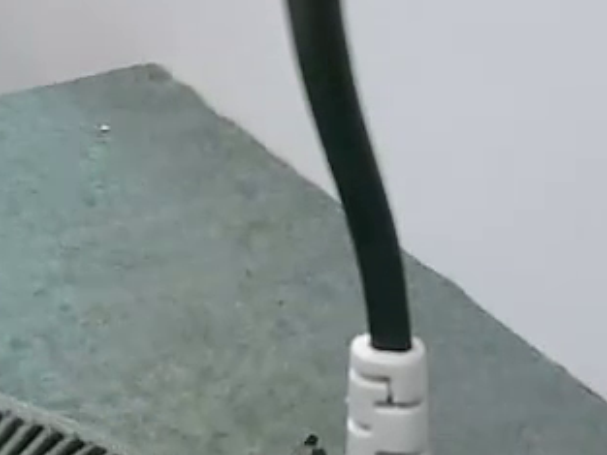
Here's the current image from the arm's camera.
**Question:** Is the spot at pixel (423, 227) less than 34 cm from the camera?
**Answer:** no

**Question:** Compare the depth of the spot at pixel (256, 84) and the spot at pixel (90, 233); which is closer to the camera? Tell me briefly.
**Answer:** The spot at pixel (90, 233) sits closer.

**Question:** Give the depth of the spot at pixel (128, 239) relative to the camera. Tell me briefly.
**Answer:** Depth: 63.2 cm.

